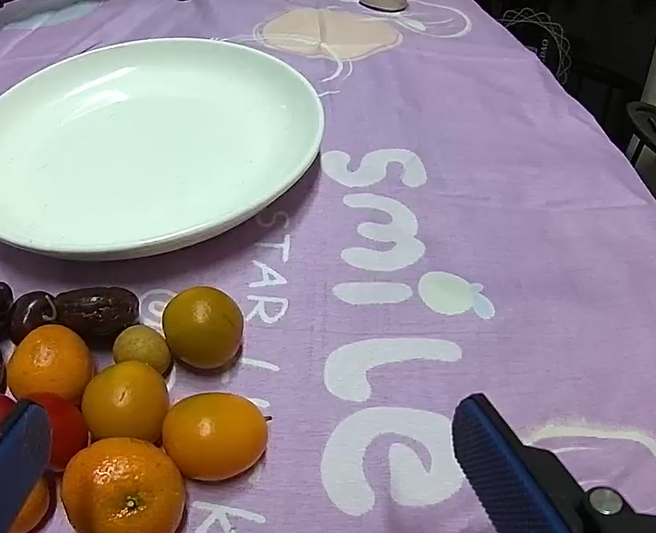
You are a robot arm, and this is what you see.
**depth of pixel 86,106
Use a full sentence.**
The camera is separated from pixel 86,106 by 0.340 m.

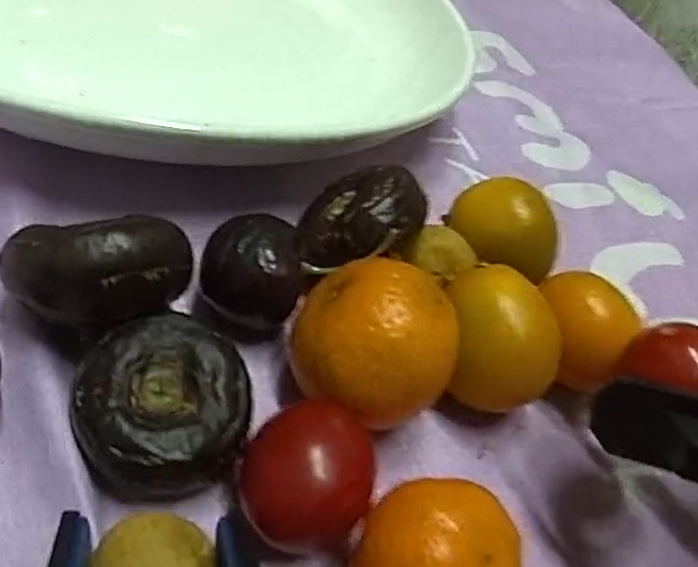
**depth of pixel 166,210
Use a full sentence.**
The camera is separated from pixel 166,210 by 0.188 m.

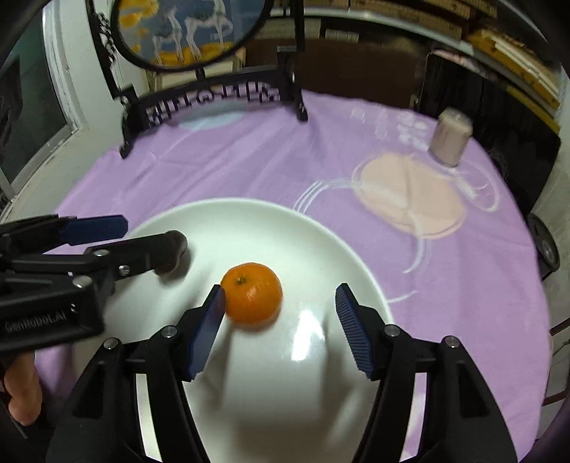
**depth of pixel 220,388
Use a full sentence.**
The camera is separated from pixel 220,388 by 0.124 m.

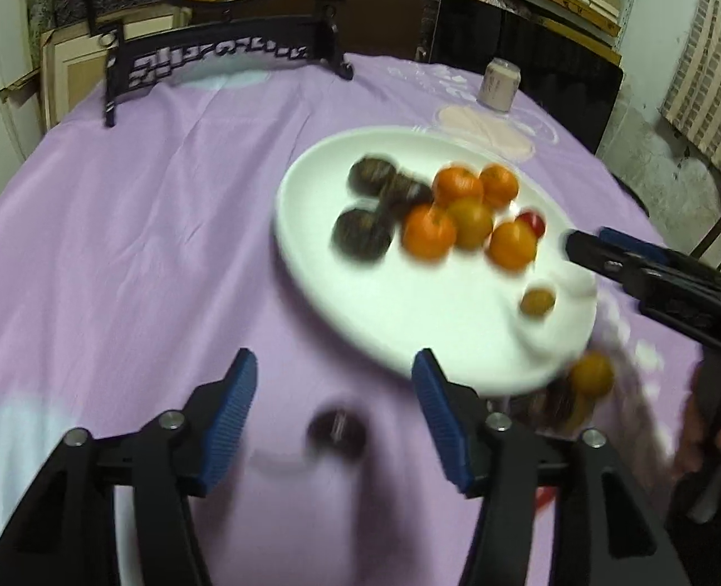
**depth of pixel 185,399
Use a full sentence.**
The camera is separated from pixel 185,399 by 0.153 m.

